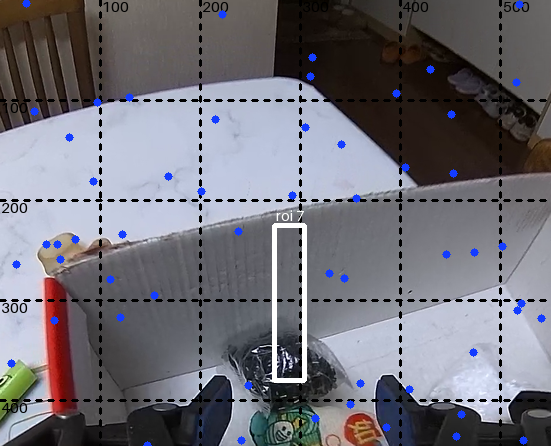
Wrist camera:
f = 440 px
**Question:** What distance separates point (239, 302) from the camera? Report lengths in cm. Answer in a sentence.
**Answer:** The z-distance from the camera to point (239, 302) is 21.3 centimetres.

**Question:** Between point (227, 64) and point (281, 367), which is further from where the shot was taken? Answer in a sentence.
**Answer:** Given point (281, 367) and point (227, 64), the farther one from the lens is point (227, 64).

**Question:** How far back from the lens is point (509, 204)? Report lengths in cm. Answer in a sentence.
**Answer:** From the lens, point (509, 204) is about 22.7 centimetres away.

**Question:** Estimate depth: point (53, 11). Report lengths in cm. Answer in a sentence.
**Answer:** The photo places point (53, 11) at a depth of 81.6 centimetres.

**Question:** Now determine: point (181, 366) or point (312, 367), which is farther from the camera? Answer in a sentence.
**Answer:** Of point (181, 366) and point (312, 367), the more distant from the viewpoint is point (181, 366).

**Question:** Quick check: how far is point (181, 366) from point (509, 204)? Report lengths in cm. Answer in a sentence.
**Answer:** The actual distance between point (181, 366) and point (509, 204) is close to 20.8 centimetres.

